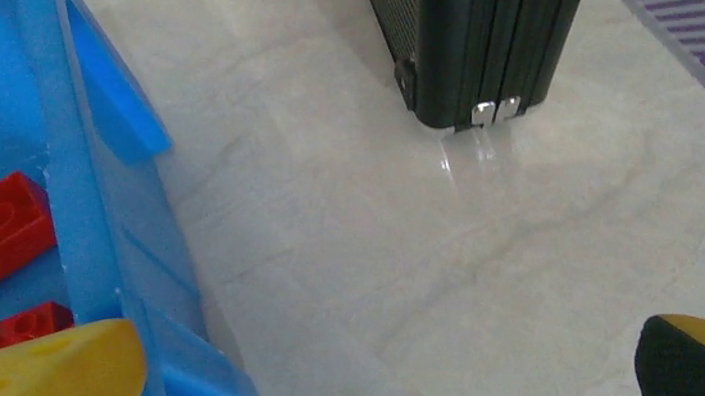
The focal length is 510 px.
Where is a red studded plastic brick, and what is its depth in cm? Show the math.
Position in the image: (17, 232)
Opposite edges: (17, 172), (17, 269)
Apparent size = 269 - 172 = 97 px
Real size: about 4.2 cm
Depth = focal length * real size / apparent size = 510 * 4.2 / 97 = 22.1 cm
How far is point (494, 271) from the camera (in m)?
0.218
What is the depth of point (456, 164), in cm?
24.7
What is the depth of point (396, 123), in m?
0.261
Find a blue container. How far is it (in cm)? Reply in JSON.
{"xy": [68, 119], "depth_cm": 12.8}
